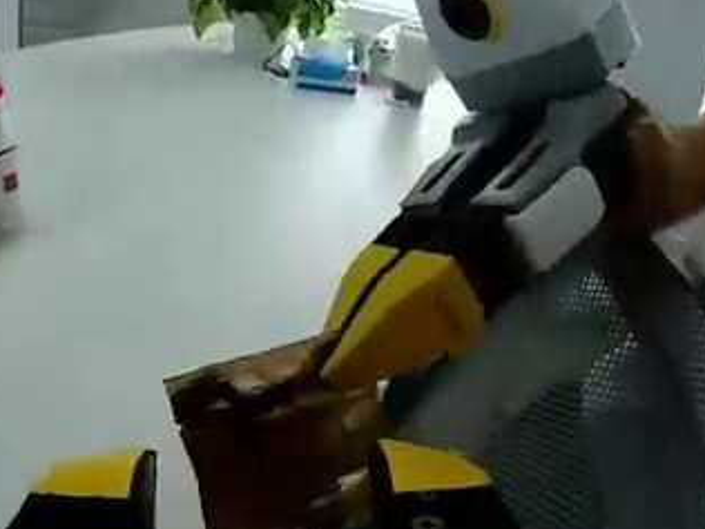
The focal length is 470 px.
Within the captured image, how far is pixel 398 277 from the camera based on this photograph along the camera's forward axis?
13.6 cm

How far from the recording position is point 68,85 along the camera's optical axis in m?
0.69

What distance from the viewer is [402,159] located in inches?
26.23

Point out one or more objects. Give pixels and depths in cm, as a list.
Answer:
- thin brown sachet (275,443): 12.5 cm

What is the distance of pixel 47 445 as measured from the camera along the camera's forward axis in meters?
0.19

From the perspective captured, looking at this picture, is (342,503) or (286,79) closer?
(342,503)

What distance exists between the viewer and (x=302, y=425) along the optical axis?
129mm

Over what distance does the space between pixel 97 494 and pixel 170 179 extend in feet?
1.42

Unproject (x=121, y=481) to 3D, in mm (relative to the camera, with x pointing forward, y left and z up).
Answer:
(86, 47, -48)

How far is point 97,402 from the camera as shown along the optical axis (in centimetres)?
22.7

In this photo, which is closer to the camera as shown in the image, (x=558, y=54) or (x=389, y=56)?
(x=558, y=54)

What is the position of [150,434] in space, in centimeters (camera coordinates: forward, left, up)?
(22.4, 10.4, -9.3)

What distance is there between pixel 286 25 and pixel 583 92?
102.0 centimetres

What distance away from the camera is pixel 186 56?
102.2 cm

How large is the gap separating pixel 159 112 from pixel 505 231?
645 millimetres

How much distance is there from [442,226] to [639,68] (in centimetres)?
243.2

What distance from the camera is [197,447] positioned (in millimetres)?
113
